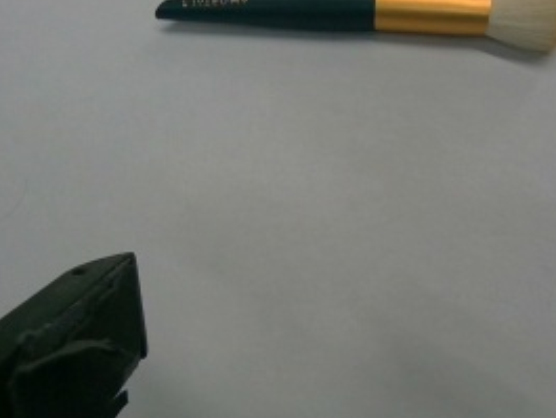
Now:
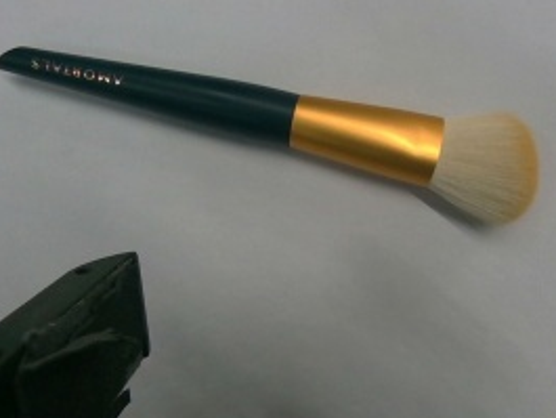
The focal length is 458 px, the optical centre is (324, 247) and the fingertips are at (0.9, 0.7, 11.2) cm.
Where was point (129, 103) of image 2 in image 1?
[251, 25]
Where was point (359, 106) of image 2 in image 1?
out of view
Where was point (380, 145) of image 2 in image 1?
[446, 8]
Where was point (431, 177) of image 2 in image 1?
[487, 24]
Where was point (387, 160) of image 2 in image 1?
[452, 17]
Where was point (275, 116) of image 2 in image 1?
[361, 2]
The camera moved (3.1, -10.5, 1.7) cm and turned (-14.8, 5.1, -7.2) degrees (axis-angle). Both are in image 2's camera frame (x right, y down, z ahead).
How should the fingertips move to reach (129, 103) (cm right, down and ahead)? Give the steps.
Same point in image 1: (251, 25)
Lens distortion: small
Corrected for the turn = (251, 25) rotated by (14.8, -5.1, 7.2) degrees = (233, -165)
Disparity in y = -165 − 103 = -268 px
Pixels from centre = -165 − 247 = -412 px
Depth = (focal length × move down − pixels from centre × move ahead) / disparity = (458 × (-10.5) − (-412) × 1.7) / (-268) = (-4809 − (-700.4)) / (-268) = -4108.6 / (-268) = 15.3 cm
Right of the camera = (x − centre x) × depth / focal length = (129 − 324) × 15.3 / 458 = -6.5 cm
Down from the camera = (y − centre y) × depth / focal length = (103 − 247) × 15.3 / 458 = -4.8 cm
Offset = (right, down, depth) − fingertips = (-6.5, -4.8, 15.3) − (0.9, 0.7, 11.2) = (-7.4, -5.5, 4.1) cm
Is that point where the fingertips would close? no
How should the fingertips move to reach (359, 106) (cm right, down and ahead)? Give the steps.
Same point in image 1: out of view, so can't triangulate
Depth ≈ 14.4 cm
Right of the camera = (x − centre x) × depth / focal length = (359 − 324) × 14.4 / 458 = 1.1 cm
Down from the camera = (y − centre y) × depth / focal length = (106 − 247) × 14.4 / 458 = -4.4 cm
Offset = (right, down, depth) − fingertips = (1.1, -4.4, 14.4) − (0.9, 0.7, 11.2) = (0.2, -5.1, 3.2) cm
Is that point where the fingertips would close? no
